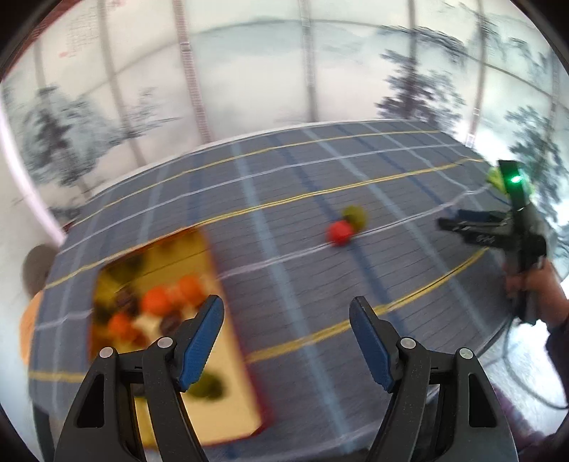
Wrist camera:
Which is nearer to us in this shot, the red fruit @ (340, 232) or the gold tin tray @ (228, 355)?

The gold tin tray

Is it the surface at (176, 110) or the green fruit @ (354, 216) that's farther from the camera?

The surface at (176, 110)

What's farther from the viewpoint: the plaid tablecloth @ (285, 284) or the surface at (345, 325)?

The plaid tablecloth @ (285, 284)

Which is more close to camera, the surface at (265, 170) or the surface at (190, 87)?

The surface at (265, 170)

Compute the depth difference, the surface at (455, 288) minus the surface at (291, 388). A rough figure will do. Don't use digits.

Forty-two millimetres

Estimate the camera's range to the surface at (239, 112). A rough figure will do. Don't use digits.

Eight hundred nine millimetres

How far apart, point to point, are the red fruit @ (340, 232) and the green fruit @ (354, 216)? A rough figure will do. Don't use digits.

Thirty-one millimetres

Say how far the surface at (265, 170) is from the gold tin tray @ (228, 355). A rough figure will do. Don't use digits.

Three hundred forty-five millimetres

